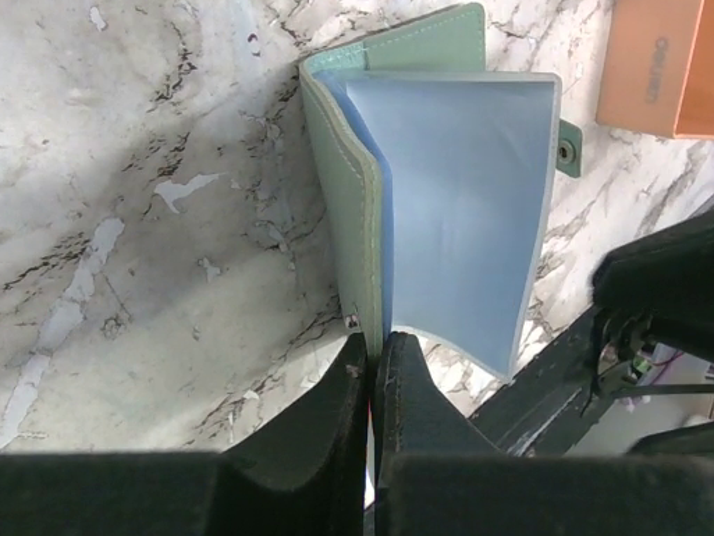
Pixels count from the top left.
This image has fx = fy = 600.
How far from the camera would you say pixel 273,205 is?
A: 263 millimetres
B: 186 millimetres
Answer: B
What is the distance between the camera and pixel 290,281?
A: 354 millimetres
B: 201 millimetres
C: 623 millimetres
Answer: B
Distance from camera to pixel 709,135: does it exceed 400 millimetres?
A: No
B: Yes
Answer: A
